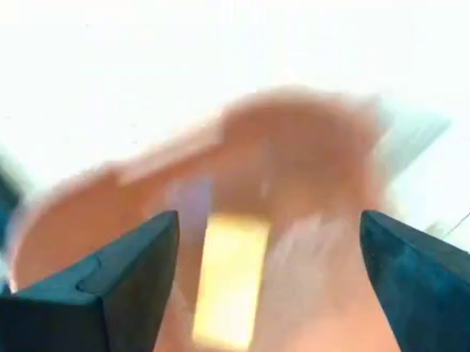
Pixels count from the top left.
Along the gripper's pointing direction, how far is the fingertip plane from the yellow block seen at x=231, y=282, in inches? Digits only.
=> 1.6
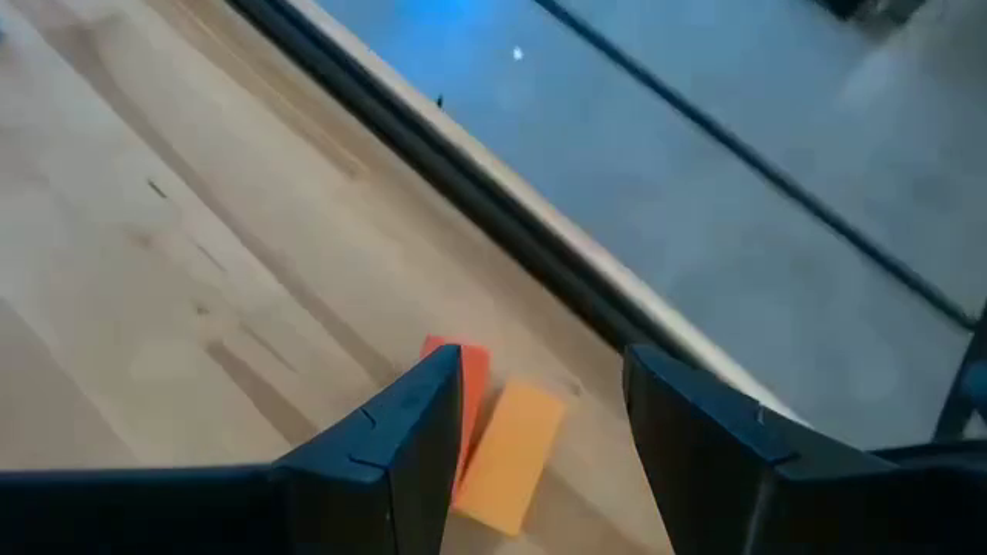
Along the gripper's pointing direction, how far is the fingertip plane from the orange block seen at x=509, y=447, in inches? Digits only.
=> 3.2
